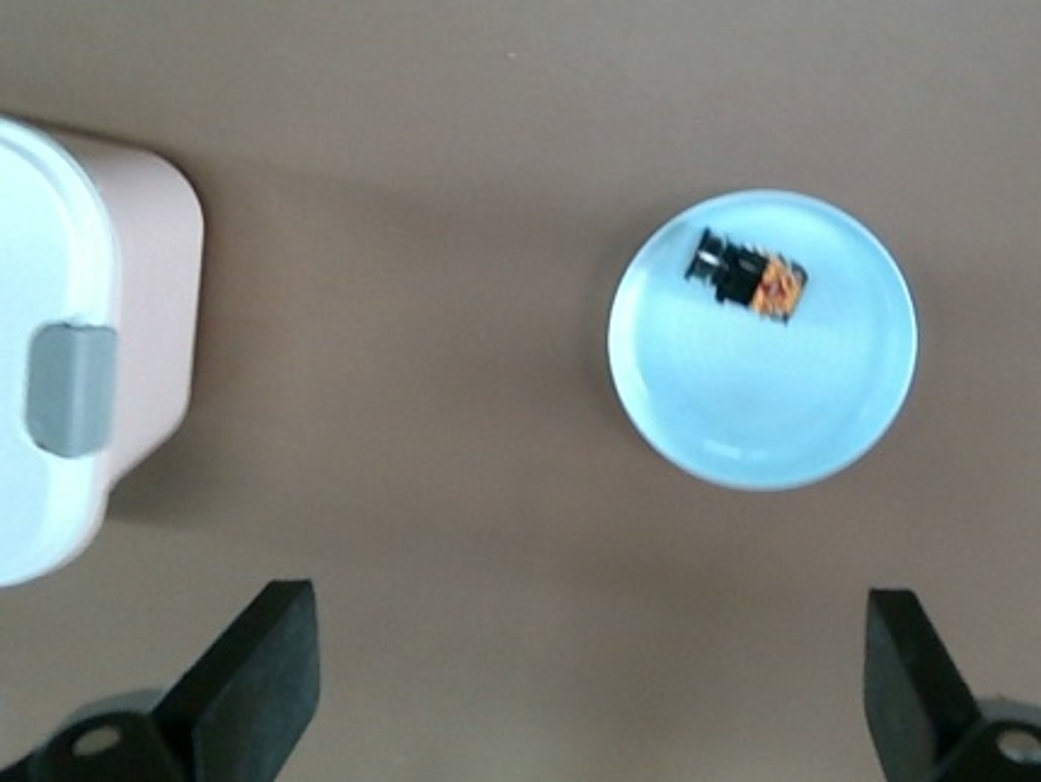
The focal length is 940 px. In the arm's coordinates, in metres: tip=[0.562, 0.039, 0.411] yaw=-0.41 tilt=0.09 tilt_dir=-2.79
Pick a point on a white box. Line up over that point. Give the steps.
White box: at (39, 253)
Spot straight below the gripper: (681, 250)
Error right in the image: about -0.289 m
Error up in the image: about 0.023 m
Image right, in the arm's axes = (cos(yaw), sin(yaw)) = (cos(-0.41), sin(-0.41)) = (0.917, -0.399)
Image up, in the arm's axes = (-sin(yaw), cos(yaw)) = (0.399, 0.917)
Move = error right * image right + error up * image up = -0.289 * (0.917, -0.399) + 0.023 * (0.399, 0.917) = (-0.256, 0.136) m
New position = tip + move = (0.562, 0.039) + (-0.256, 0.136) = (0.306, 0.175) m
Length of the move = sqrt((-0.256)^2 + 0.136^2) = 0.290 m
Lined up before moving (within 0.02 m)? 0.290 >= 0.02, so no
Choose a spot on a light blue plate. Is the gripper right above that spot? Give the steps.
Light blue plate: at (749, 400)
Spot straight below the gripper: (681, 250)
Error right in the image: about 0.041 m
Error up in the image: about -0.095 m
Image right, in the arm's axes = (cos(yaw), sin(yaw)) = (cos(-0.41), sin(-0.41)) = (0.917, -0.399)
Image up, in the arm's axes = (-sin(yaw), cos(yaw)) = (0.399, 0.917)
Move = error right * image right + error up * image up = 0.041 * (0.917, -0.399) + (-0.095) * (0.399, 0.917) = (0.000, -0.103) m
New position = tip + move = (0.562, 0.039) + (0.000, -0.103) = (0.562, -0.064) m
Length of the move = sqrt(0.000^2 + (-0.103)^2) = 0.103 m
Lined up (within 0.02 m)? 0.103 >= 0.02, so no
